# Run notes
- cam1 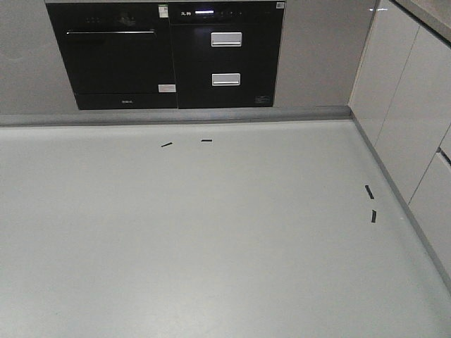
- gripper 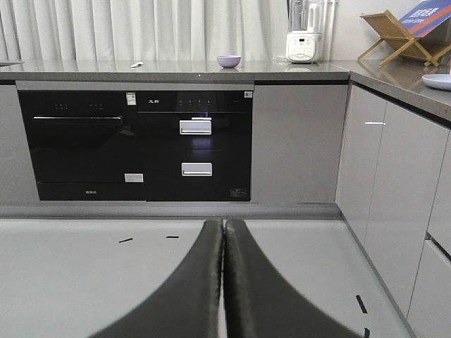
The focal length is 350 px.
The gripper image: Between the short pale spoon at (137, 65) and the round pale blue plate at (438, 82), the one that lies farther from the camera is the short pale spoon.
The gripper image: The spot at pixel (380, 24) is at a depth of 1.94 m.
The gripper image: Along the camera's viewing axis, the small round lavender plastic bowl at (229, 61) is 1.80 m out.
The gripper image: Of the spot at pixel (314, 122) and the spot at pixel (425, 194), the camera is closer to the spot at pixel (425, 194).
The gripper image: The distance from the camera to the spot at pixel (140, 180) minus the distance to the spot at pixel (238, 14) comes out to -0.30 m.
